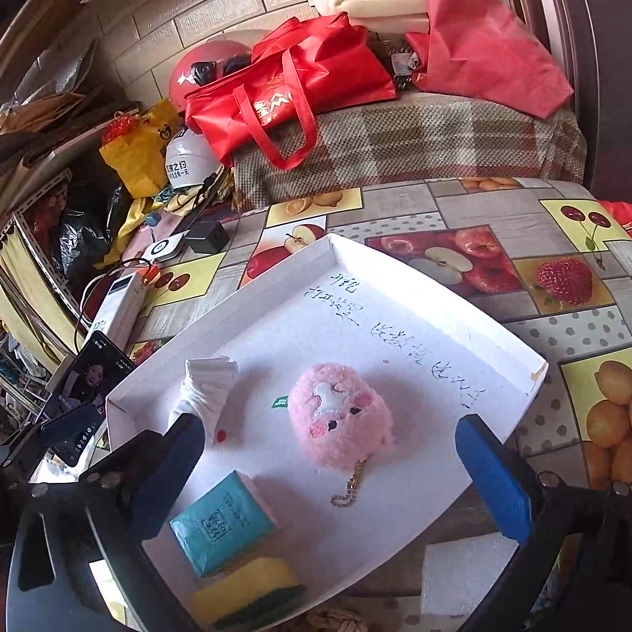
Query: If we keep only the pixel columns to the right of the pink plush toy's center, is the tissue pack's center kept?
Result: no
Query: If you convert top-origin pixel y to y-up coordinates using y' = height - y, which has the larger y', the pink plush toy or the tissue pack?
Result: the pink plush toy
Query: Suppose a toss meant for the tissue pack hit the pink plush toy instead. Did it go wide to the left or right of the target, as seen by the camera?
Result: right
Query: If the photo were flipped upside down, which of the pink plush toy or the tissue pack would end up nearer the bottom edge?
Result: the pink plush toy
